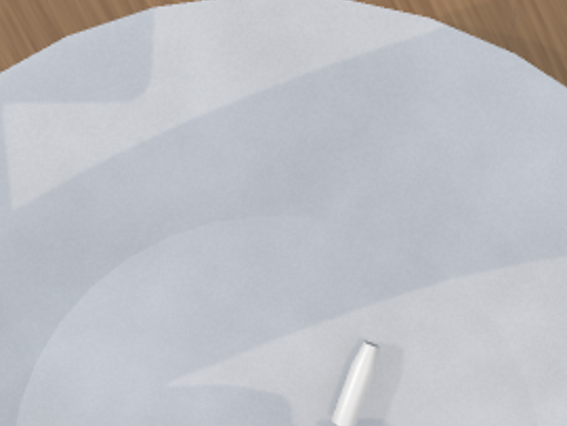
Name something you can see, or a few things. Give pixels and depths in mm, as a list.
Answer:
- plug [351,399]: 213 mm
- plate [202,336]: 221 mm

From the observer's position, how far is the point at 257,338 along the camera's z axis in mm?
221

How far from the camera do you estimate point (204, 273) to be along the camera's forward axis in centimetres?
22.0

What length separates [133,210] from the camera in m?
0.217

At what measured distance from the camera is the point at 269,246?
219 millimetres

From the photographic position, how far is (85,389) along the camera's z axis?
22.3cm

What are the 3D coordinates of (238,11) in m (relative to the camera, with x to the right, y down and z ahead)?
(-0.011, -0.051, 0.200)

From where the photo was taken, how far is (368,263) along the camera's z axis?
0.218 meters

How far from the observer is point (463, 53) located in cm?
19.8

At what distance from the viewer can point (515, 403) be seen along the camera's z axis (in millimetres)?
219

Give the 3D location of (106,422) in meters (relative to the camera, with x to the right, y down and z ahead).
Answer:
(-0.052, 0.061, 0.224)
